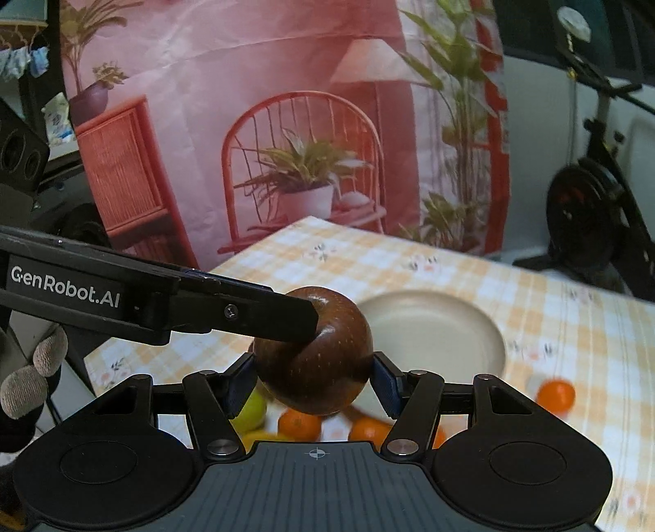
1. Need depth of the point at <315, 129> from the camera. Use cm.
That's 66.6 centimetres.
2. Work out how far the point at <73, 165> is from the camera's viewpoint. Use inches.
34.6 inches or so.
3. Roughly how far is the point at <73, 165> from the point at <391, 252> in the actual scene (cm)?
Close to 123.7 centimetres.
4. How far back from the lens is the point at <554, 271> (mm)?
The camera is 1122 millimetres from the point at <554, 271>.
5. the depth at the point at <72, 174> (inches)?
Looks like 33.2 inches.
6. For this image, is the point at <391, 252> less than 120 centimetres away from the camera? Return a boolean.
true
